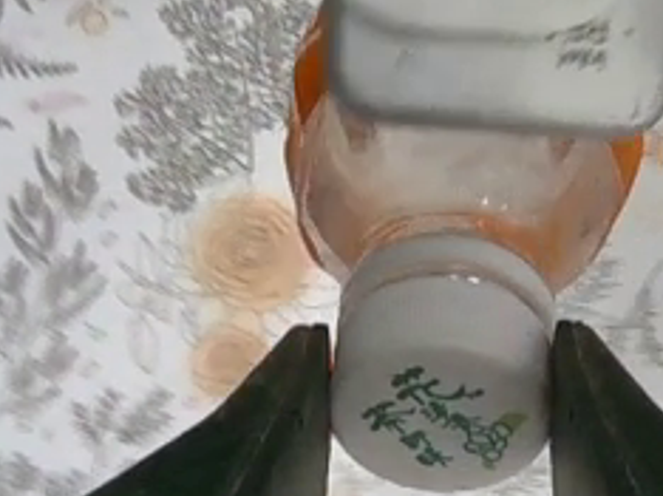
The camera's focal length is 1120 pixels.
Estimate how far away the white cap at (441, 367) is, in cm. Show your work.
Actual size ≈ 3.2 cm
Opposite edges: (438, 491), (445, 236)
Size in pixels = √((445 − 438)² + (491 − 236)²) = 255 px
Depth = focal length × actual size ÷ size in pixels = 1120 × 3.2 ÷ 255 = 14.1 cm
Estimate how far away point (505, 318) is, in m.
0.136
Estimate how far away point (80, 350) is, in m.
0.379
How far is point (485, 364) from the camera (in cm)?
13.4
